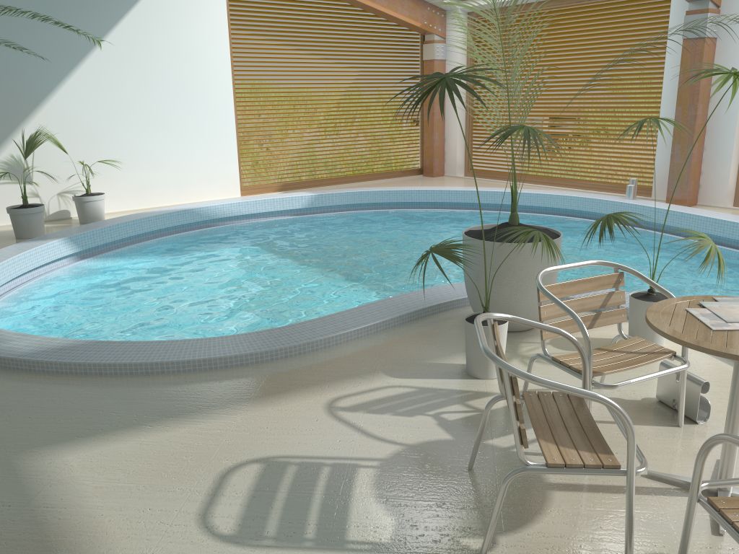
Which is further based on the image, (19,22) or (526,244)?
(19,22)

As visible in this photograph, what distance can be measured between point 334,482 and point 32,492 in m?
1.25

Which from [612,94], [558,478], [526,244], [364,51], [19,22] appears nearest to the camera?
[558,478]

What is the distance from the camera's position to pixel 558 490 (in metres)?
2.59

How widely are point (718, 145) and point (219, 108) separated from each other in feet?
23.5

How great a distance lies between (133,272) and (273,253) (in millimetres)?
1612

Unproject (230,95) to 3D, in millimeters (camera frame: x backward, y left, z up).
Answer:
(-9954, 2161, 2823)

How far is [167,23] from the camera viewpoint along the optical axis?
915 cm

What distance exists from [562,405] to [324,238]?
6.24 metres

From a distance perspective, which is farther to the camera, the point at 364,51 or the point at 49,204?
the point at 364,51

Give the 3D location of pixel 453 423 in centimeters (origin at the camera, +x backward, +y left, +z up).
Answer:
(-314, -41, -72)

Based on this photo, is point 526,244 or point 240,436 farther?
point 526,244

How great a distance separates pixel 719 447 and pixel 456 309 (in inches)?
86.8

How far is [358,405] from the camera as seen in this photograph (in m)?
3.34

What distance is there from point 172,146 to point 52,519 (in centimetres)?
782

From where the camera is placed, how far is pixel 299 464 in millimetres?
2810

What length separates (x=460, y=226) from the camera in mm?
9101

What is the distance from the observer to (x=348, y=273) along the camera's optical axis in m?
6.80

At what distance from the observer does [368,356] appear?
396cm

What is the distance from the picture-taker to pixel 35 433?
123 inches

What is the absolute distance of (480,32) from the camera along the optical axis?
355 cm

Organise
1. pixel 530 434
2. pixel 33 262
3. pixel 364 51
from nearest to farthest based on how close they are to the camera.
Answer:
pixel 530 434, pixel 33 262, pixel 364 51

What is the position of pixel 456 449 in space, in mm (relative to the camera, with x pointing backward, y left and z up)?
(-2910, -395, -783)
